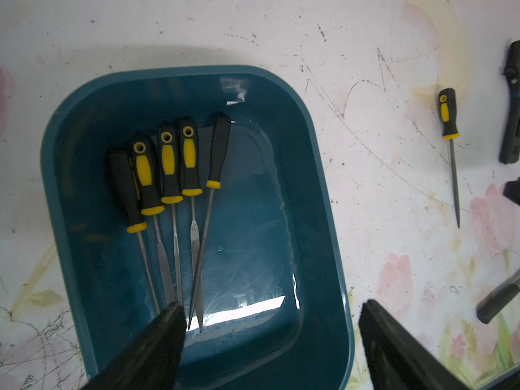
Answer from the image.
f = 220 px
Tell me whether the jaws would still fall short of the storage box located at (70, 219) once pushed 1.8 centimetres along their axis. Yes.
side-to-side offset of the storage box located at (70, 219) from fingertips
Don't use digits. Left: twelve centimetres.
